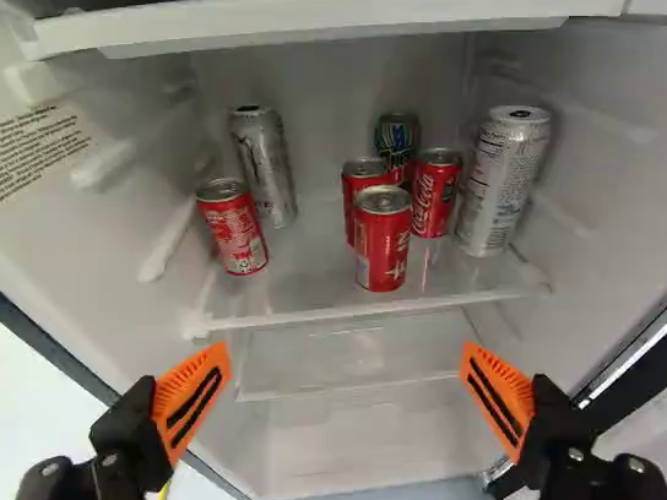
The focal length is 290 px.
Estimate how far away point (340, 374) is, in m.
0.468
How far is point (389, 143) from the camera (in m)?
0.409
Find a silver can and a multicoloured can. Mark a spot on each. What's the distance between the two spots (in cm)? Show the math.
Silver can: at (514, 134), depth ≈ 26.9 cm
Multicoloured can: at (438, 170), depth ≈ 34.0 cm
Difference across the image ≈ 4.8 cm
Depth difference = 34.0 - 26.9 = 7.1 cm
Total distance = sqrt(difference across the image^2 + depth difference^2) = sqrt(4.8^2 + 7.1^2) = 8.6 cm
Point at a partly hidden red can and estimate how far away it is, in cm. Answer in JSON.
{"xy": [380, 210], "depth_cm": 26.7}
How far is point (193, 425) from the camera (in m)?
0.140
